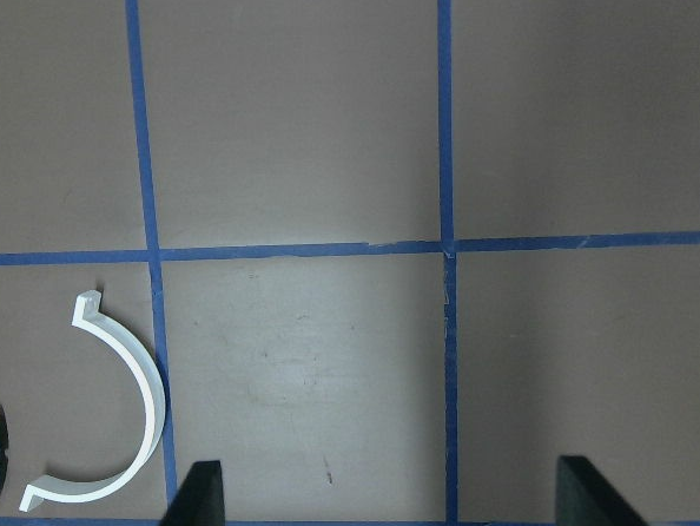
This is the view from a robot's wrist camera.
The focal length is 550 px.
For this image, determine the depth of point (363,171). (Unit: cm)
Approximately 42.9 cm.

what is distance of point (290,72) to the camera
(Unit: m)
It's about 0.424 m away.

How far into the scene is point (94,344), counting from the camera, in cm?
Point (94,344) sits about 46.0 cm away.

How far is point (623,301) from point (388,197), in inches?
Roughly 7.9 in in a straight line.

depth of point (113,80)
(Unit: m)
It's 0.433 m away.

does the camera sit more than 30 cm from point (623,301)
Yes.

